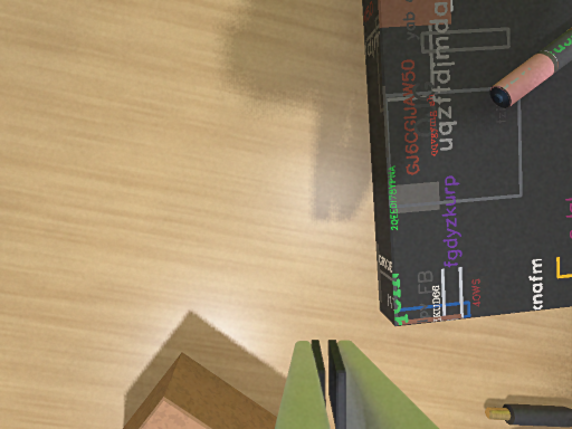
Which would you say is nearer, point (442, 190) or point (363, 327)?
point (442, 190)

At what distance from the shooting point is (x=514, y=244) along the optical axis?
0.543 ft

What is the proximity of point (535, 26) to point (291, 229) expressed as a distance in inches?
5.18

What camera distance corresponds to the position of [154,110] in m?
0.169

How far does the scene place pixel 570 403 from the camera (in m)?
0.200

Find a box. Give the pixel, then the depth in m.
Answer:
(467, 159), 0.160 m

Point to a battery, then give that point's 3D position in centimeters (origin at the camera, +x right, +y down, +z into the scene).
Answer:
(533, 72), at (9.5, -5.5, 14.8)

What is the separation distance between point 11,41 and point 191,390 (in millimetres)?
163

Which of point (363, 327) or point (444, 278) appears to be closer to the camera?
point (444, 278)

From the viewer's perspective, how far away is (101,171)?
6.67 inches

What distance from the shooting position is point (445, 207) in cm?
16.1

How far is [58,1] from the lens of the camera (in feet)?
0.530

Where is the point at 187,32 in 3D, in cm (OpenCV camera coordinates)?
(-4.3, -7.8, 16.7)

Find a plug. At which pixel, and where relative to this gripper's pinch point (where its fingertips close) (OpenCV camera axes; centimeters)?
[532,415], offset (10.9, 5.4, 7.6)

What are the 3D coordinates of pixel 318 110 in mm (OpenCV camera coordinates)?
(15, -47, 175)

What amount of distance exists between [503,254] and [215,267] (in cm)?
12.6

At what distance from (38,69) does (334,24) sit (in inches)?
5.06

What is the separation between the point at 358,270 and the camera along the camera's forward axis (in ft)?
0.602

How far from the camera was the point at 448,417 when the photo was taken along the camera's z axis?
0.195m
